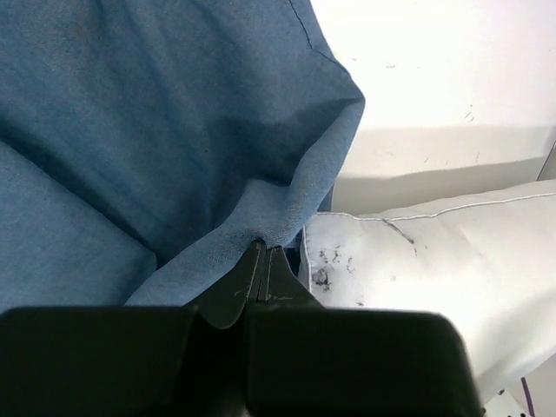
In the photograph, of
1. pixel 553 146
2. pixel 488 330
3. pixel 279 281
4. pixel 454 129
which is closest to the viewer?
pixel 279 281

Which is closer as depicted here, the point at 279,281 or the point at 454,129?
the point at 279,281

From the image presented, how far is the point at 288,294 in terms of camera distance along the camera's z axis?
88 mm

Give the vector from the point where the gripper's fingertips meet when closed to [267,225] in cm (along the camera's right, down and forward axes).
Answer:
(0.1, -1.0, 1.0)

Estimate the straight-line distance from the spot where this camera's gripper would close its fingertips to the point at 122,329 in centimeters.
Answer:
11.7

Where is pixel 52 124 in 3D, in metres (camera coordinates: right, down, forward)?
(-0.146, -0.056, 0.219)

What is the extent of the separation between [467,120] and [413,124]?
0.344 ft

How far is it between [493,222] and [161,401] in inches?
14.71

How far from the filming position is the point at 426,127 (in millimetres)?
411

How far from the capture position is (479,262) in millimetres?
308

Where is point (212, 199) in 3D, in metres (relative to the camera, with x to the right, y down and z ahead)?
(-0.054, -0.010, 0.282)

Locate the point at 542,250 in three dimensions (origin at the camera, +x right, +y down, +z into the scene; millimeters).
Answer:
(261, 38, 333)

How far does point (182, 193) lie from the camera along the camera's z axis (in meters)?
0.276

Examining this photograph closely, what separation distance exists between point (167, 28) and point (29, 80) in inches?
3.53

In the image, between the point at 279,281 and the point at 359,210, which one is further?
the point at 359,210

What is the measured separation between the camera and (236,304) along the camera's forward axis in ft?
0.265

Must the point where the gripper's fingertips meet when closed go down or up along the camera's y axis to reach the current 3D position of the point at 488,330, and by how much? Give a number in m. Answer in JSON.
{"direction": "down", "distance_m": 0.097}

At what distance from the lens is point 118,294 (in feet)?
0.896

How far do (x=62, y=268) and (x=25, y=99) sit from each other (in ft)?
0.388

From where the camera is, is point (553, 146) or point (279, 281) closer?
point (279, 281)

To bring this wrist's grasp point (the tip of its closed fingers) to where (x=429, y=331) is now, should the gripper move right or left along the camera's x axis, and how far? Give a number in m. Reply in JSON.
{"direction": "right", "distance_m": 0.021}

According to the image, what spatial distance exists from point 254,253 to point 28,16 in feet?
0.631

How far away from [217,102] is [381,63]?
180 mm

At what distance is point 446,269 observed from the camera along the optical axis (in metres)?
0.291

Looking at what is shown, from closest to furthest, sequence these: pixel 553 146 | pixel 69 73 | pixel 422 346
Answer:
1. pixel 422 346
2. pixel 69 73
3. pixel 553 146

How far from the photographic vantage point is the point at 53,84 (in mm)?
209

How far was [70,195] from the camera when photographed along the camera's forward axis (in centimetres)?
23.6
